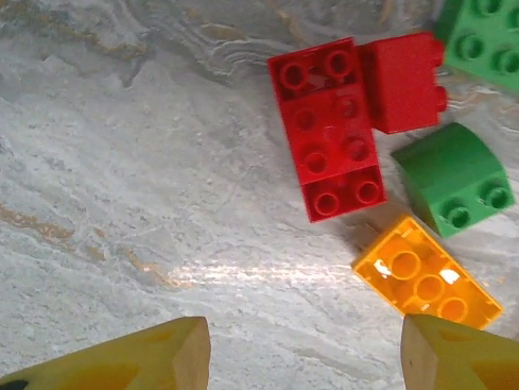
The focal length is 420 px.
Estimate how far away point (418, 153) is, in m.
0.170
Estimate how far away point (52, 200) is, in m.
0.169
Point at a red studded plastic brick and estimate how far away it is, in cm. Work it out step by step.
Location: (407, 101)
Edges: (399, 37), (416, 127)
Size in pixels = sqrt((416 - 399)**2 + (127 - 37)**2) = 92 px
Real size ~ 3.0 cm
Distance from the camera = focal length * real size / size in pixels = 420 * 3.0 / 92 = 13.7 cm
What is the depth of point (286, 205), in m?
0.179
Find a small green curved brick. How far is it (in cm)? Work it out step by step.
Location: (454, 179)
Edges: (431, 135), (475, 223)
Size in pixels = sqrt((475 - 431)**2 + (223 - 135)**2) = 98 px
Real size ~ 4.0 cm
Distance from the camera = focal length * real size / size in pixels = 420 * 4.0 / 98 = 17.1 cm
